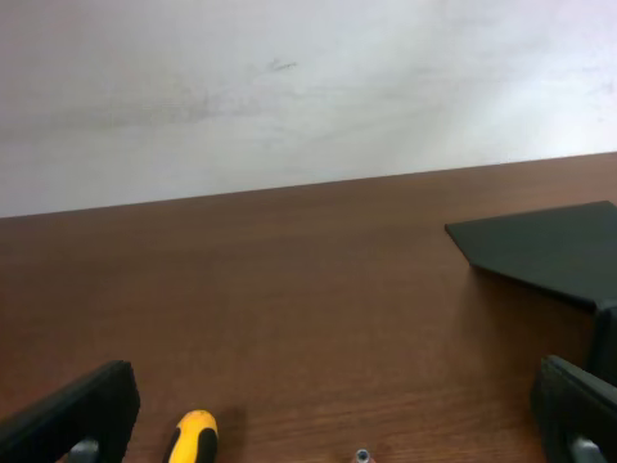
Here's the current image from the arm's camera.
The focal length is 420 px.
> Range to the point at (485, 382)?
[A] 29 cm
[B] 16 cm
[A] 29 cm
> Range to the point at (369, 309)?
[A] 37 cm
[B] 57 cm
[A] 37 cm
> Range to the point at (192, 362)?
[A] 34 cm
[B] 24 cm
[A] 34 cm
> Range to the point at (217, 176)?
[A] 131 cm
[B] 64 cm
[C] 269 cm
[B] 64 cm
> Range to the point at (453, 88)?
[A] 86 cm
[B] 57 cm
[B] 57 cm
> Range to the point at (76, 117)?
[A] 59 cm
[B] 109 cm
[A] 59 cm
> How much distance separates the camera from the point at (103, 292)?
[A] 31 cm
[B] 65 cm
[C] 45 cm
[C] 45 cm
